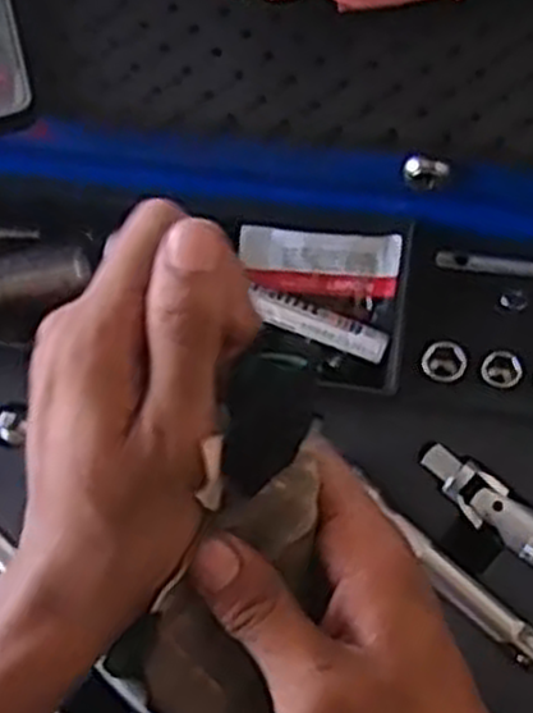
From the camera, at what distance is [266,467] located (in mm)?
313

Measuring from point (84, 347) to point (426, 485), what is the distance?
0.617 feet

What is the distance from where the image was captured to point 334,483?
33.2 cm

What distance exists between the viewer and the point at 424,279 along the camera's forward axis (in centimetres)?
46.9

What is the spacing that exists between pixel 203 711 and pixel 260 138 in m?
0.230

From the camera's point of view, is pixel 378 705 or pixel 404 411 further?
pixel 404 411

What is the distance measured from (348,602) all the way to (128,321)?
0.113 metres

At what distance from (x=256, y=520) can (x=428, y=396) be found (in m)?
0.149

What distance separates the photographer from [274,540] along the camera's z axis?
325 mm

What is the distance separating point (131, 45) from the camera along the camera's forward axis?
1.443ft

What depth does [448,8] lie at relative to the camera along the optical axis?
1.411 ft

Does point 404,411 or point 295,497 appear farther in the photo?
point 404,411

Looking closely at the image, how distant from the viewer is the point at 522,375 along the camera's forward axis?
44.2 cm

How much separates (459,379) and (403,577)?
147mm

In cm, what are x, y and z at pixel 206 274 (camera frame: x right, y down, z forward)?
(-1.8, -2.4, 30.4)

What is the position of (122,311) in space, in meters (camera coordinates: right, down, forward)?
(-0.043, -0.013, 0.305)

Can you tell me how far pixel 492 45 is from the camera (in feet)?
1.380

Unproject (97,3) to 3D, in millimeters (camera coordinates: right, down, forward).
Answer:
(-72, -152, 452)

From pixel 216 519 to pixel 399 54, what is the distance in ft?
0.730

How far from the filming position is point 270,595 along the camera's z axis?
322 mm
